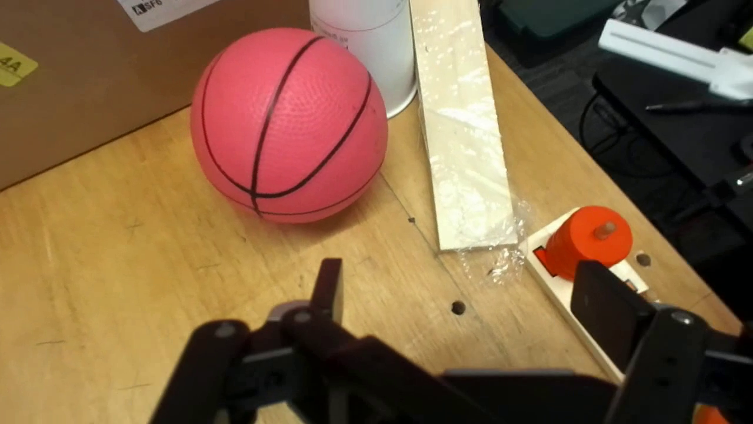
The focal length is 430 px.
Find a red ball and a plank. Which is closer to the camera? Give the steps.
Red ball: pixel (287, 126), depth ≈ 21.9 cm
Plank: pixel (462, 136), depth ≈ 31.3 cm
Depths: 21.9 < 31.3
Closer to the camera: red ball
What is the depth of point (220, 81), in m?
0.22
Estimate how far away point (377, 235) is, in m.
0.31
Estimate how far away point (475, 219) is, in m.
0.29
